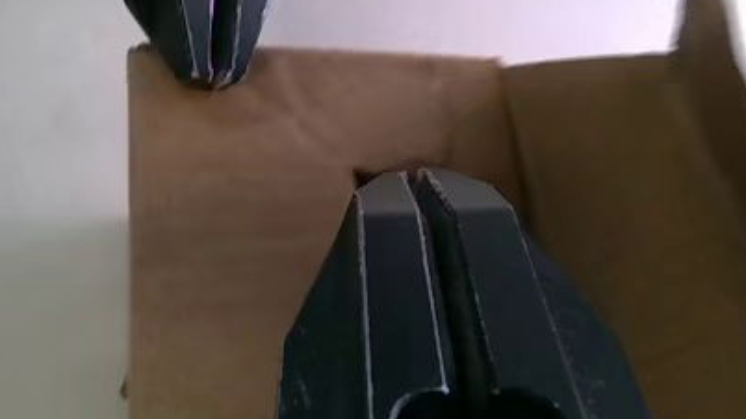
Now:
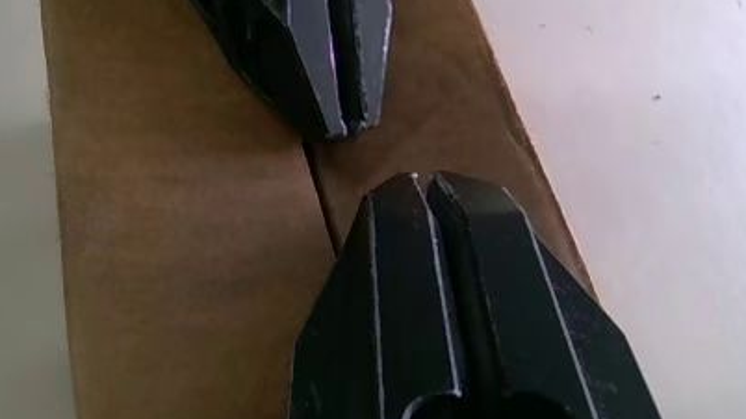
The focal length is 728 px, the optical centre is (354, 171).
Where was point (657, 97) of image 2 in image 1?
hidden
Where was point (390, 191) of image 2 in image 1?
on the gripper
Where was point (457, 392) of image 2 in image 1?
on the gripper
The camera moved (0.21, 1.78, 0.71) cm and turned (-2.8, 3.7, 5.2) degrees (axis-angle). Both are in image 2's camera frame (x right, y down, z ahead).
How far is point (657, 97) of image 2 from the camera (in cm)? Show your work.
In image 1: hidden, so can't triangulate
Estimated depth: about 20.1 cm
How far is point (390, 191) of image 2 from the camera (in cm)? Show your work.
In image 1: it moves with the camera, so can't triangulate
Estimated depth: about 9.8 cm
